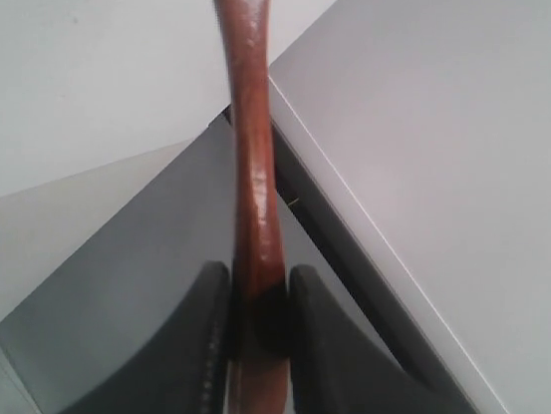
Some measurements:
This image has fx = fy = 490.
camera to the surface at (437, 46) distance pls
80.2 centimeters from the camera.
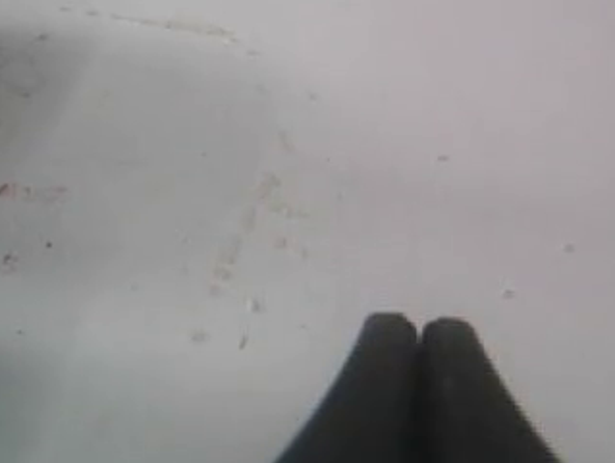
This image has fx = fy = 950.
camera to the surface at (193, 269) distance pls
34.4 centimeters from the camera.
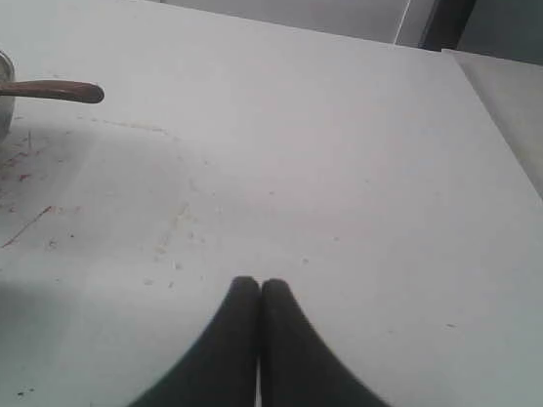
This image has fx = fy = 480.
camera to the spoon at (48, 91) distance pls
30.7 centimeters from the camera.
